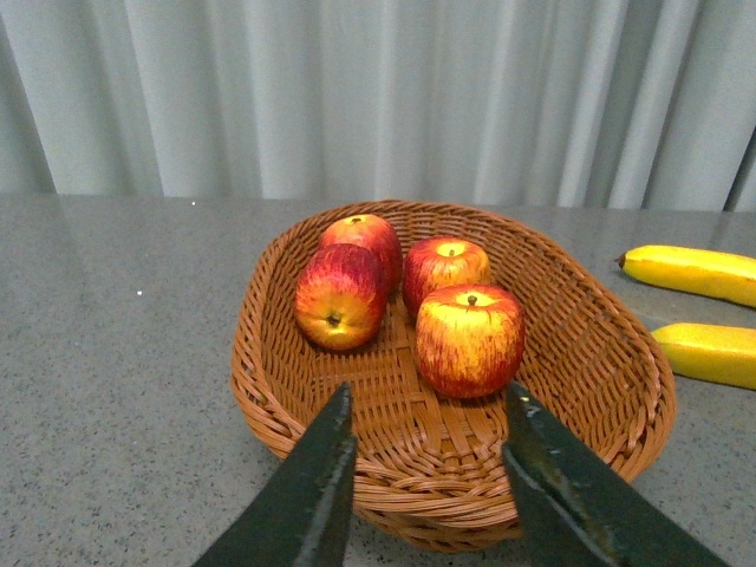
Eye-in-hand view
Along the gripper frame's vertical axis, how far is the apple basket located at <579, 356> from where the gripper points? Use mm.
115 millimeters down

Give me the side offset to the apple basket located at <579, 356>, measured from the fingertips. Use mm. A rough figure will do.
119 millimeters right

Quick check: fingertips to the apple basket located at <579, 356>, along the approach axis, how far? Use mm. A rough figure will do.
159 millimeters

